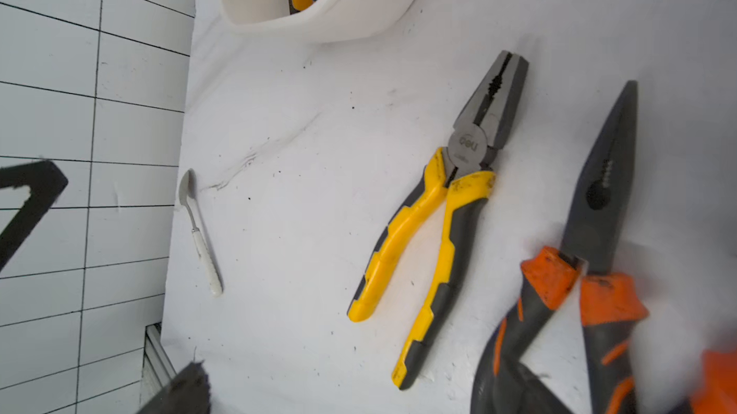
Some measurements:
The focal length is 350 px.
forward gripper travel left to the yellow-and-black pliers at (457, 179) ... 0.098 m
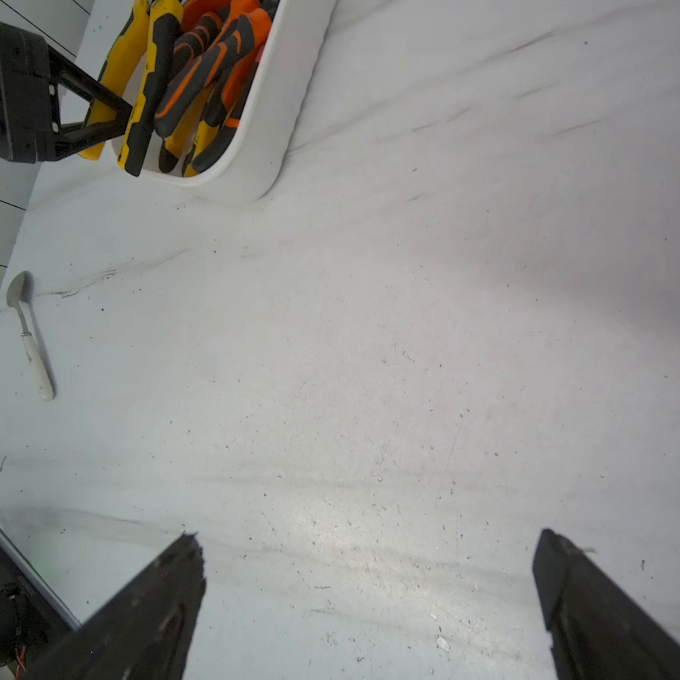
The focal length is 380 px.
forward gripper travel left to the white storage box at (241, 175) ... 0.263 m
